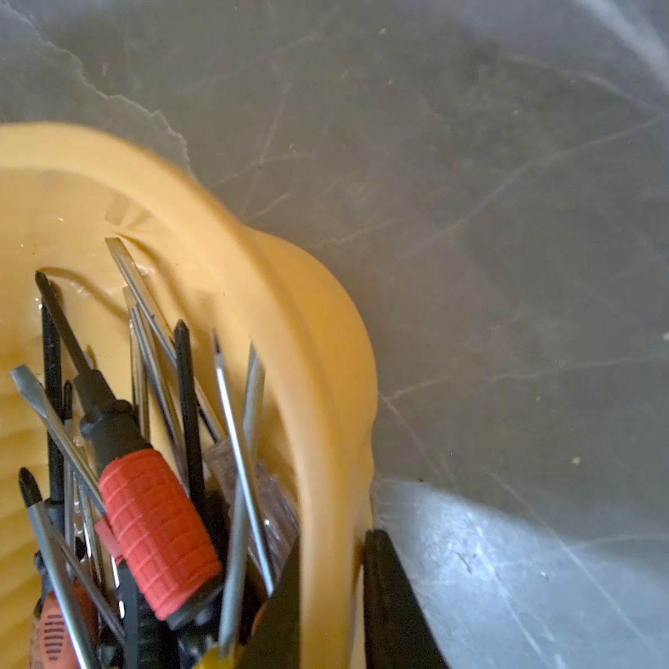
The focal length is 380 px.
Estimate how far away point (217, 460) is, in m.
0.120
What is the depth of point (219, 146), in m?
0.118
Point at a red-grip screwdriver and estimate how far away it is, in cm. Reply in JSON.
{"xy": [153, 519], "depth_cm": 11.0}
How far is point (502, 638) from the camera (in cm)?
11.1
